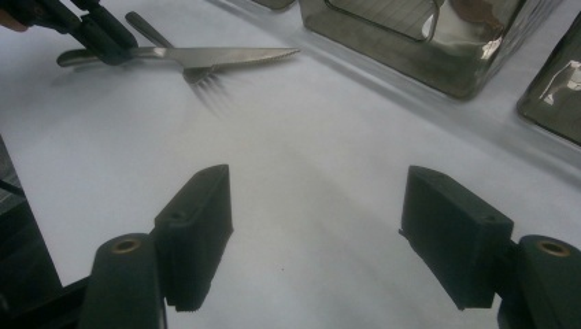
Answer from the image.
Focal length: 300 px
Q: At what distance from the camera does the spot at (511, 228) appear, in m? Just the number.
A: 0.066
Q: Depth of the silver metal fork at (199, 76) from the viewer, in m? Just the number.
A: 0.247
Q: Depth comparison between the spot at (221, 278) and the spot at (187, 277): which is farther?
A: spot at (221, 278)
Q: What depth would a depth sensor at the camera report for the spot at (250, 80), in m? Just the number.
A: 0.236
